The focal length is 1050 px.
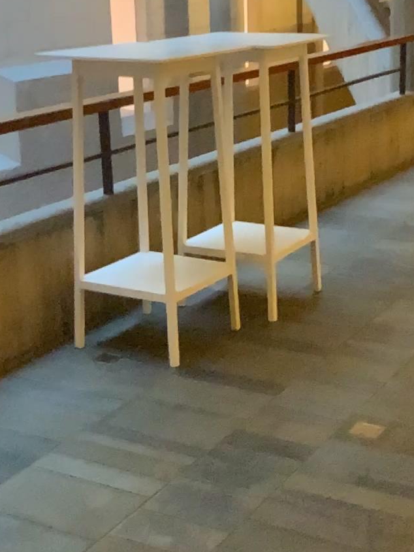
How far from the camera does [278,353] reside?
4106mm

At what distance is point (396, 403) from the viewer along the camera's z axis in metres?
3.64

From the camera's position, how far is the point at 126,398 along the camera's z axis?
375 centimetres

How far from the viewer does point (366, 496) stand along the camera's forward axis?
3045 mm

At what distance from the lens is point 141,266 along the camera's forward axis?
4267 millimetres

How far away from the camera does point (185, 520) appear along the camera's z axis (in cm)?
296

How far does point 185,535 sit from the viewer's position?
2891mm

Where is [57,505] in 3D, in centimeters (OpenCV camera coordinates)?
(-42, 65, 305)

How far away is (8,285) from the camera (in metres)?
4.09

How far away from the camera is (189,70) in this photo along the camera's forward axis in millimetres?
3998
